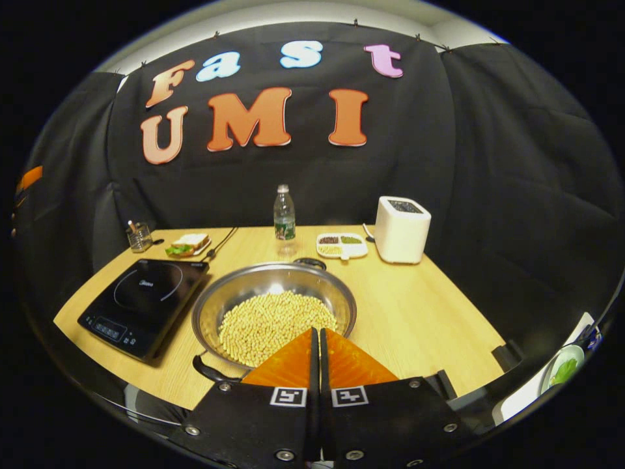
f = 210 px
### Find out if the point at (416, 120) is farther than 200 cm from the camera
A: No
B: Yes
A

### Find out if the point at (233, 189) is farther than 60 cm from the camera
A: No
B: Yes
B

### Find out if the point at (260, 163) is farther than 40 cm from the camera
A: No
B: Yes
B

